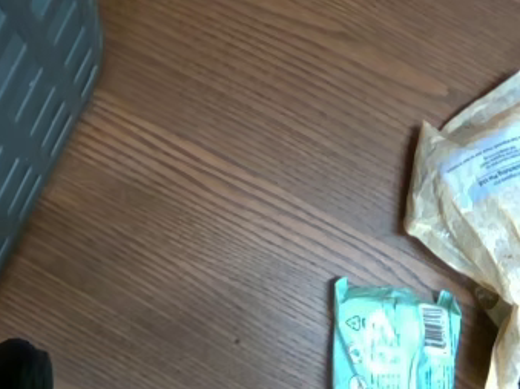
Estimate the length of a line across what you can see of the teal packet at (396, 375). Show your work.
Physical size ≈ 6.9 cm
Edge pixels: (333, 372), (453, 378)
Size in the image = √((453 − 333)² + (378 − 372)²) = 120 px
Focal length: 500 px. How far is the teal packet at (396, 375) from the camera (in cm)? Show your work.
Distance = focal length × physical size ÷ size in the image = 500 × 6.9 ÷ 120 = 28.8 cm
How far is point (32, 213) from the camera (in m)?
0.308
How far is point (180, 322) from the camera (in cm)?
30.4
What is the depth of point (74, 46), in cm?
24.6
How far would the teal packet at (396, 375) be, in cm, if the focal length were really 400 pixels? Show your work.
Distance = focal length × physical size ÷ size in the image = 400 × 6.9 ÷ 120 = 23.0 cm
